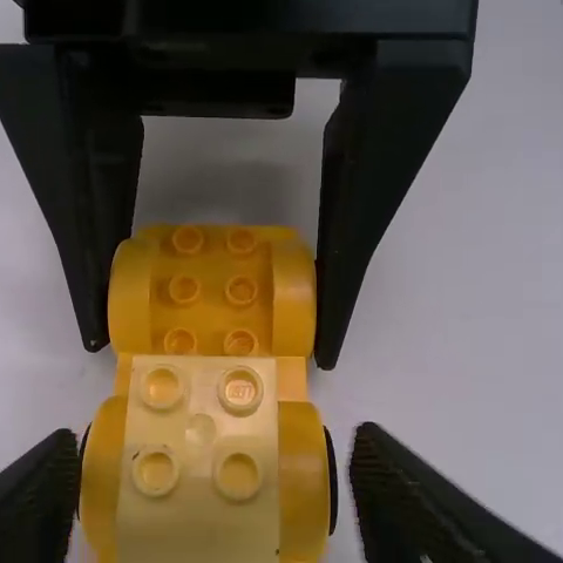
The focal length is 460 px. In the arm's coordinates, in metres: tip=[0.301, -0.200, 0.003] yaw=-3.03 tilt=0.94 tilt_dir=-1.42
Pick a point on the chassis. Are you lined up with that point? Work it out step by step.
Chassis: pixel (212, 299)
Where the gripper would land if lowered straight down: (216, 452)
Offset right in the image ≈ -0.002 m
Offset up in the image ≈ 0.043 m
Image right, in the arm's axes = (cos(yaw), sin(yaw)) = (cos(-3.03), sin(-3.03)) = (-0.994, -0.111)
Image up, in the arm's axes = (-sin(yaw), cos(yaw)) = (0.111, -0.994)
Move = offset right × image right + offset up × image up = -0.002 × (-0.994, -0.111) + 0.043 × (0.111, -0.994) = (0.007, -0.043) m
Target = tip + move = (0.301, -0.200) + (0.007, -0.043) = (0.308, -0.243) m
Length of the move = √(0.007² + (-0.043)²) = 0.044 m
Lined up (within 0.02 m)? 0.044 ≥ 0.02, so no
